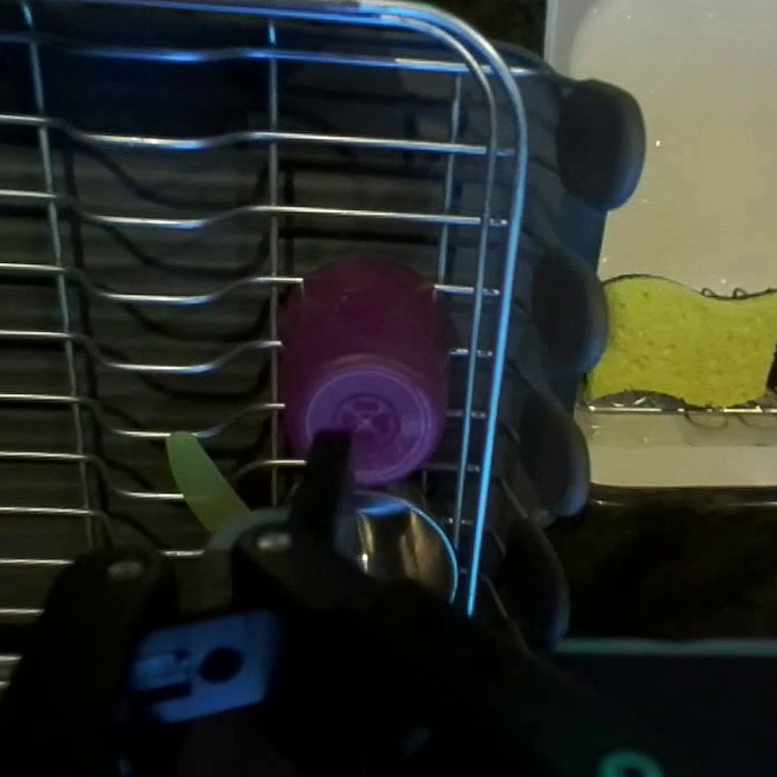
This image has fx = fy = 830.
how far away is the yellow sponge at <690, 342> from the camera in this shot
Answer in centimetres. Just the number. 50.0
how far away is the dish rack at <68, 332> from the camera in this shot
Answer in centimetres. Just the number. 37.3
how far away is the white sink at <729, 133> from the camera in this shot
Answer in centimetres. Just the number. 62.2
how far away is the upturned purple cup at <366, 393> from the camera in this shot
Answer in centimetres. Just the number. 29.0
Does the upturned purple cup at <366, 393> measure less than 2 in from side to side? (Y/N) N
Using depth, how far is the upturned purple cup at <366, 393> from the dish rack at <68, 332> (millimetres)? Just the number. 164
